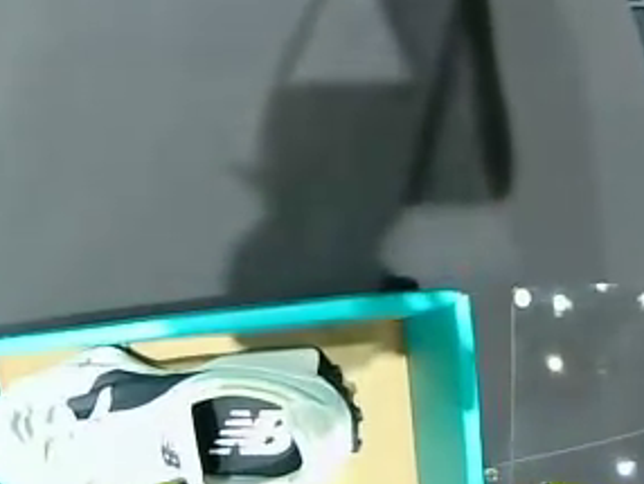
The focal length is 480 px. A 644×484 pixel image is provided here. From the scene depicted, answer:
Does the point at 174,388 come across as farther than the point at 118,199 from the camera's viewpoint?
No

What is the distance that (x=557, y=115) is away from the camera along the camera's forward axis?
371mm

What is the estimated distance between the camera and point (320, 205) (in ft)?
1.179

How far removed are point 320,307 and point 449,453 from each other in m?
0.118

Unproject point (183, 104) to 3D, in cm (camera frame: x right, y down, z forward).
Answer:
(-11.4, -11.4, 36.7)

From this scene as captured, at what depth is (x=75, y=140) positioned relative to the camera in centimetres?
36.4

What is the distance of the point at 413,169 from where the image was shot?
0.363 meters

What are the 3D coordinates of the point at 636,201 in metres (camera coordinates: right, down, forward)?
(0.280, -0.047, 0.364)

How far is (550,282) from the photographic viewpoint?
0.355 m

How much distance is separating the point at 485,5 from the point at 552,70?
86mm

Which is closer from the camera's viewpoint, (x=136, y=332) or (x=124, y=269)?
(x=136, y=332)

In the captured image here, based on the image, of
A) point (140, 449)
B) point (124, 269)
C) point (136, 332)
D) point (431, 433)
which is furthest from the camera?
point (124, 269)

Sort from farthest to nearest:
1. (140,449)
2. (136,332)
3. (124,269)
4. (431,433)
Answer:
(124,269) > (431,433) > (140,449) > (136,332)

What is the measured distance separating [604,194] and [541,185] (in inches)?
2.54

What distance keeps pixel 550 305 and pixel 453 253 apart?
0.093 m

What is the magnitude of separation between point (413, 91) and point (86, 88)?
279mm

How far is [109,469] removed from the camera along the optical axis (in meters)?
0.246

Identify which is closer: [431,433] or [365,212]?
[431,433]

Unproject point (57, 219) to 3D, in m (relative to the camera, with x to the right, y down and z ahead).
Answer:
(-0.222, -0.027, 0.357)

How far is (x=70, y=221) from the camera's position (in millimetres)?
357

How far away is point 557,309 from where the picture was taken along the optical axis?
0.352 metres

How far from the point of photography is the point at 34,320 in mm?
348

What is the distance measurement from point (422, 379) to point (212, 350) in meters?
0.154
